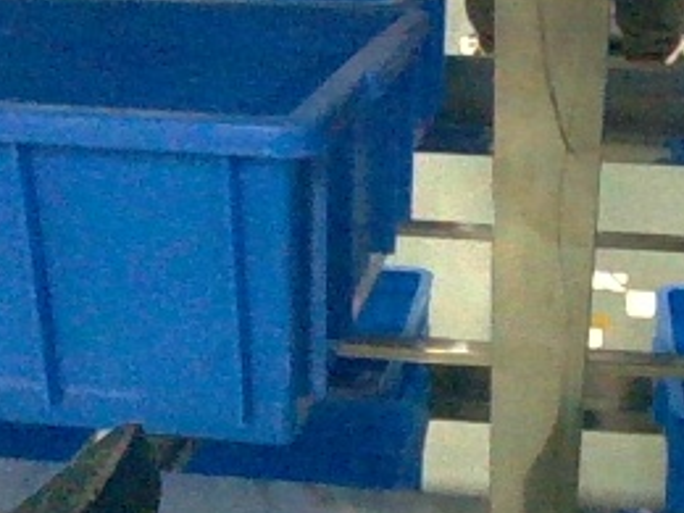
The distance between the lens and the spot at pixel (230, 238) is 50.6 centimeters.
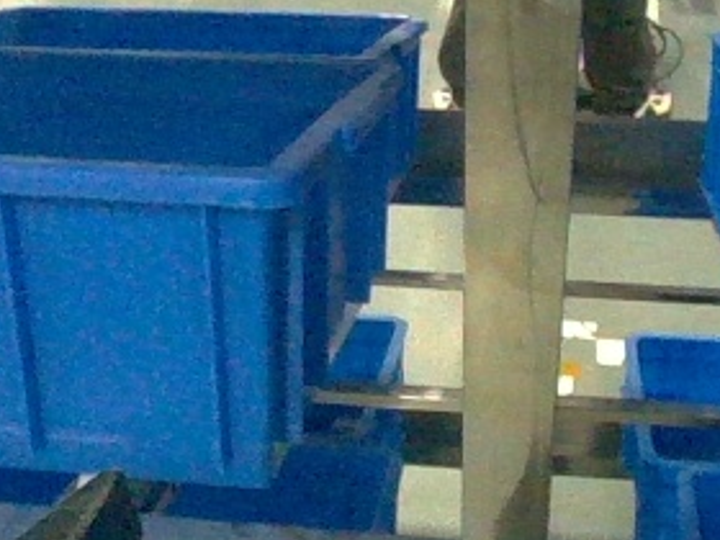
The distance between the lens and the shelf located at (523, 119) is 35.7 centimeters.
